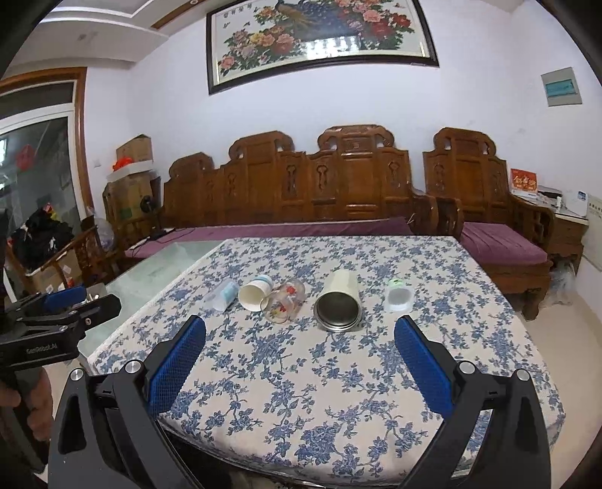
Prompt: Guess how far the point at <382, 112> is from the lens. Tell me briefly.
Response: The point at <382, 112> sits 129.4 cm from the camera.

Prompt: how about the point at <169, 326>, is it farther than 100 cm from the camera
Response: No.

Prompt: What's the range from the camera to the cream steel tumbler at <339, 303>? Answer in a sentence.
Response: The cream steel tumbler at <339, 303> appears at a camera distance of 45.5 cm.

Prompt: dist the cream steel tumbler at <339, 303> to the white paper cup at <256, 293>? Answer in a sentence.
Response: The distance of the cream steel tumbler at <339, 303> from the white paper cup at <256, 293> is about 18.6 cm.

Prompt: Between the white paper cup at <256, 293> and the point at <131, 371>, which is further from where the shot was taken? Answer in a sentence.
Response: Of the point at <131, 371> and the white paper cup at <256, 293>, the camera is farther from the white paper cup at <256, 293>.

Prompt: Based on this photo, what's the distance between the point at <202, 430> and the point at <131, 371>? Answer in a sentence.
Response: Measured in 3D, the distance from the point at <202, 430> to the point at <131, 371> is 29.5 cm.

